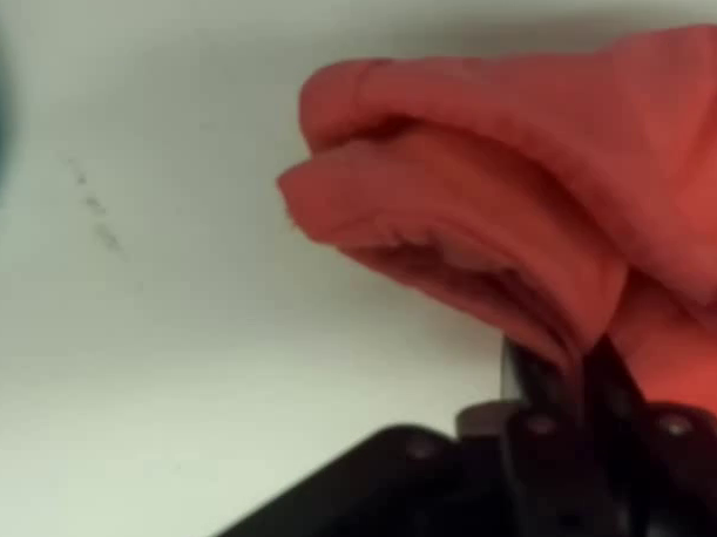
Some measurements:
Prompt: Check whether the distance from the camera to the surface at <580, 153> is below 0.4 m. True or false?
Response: True

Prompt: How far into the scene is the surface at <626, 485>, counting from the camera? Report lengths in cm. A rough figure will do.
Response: About 13 cm

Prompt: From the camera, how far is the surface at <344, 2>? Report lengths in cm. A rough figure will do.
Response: About 21 cm

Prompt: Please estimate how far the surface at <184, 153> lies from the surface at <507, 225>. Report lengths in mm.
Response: About 91 mm

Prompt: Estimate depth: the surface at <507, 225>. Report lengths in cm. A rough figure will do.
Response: About 16 cm

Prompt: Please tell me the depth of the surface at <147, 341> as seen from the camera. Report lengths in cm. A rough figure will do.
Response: About 23 cm

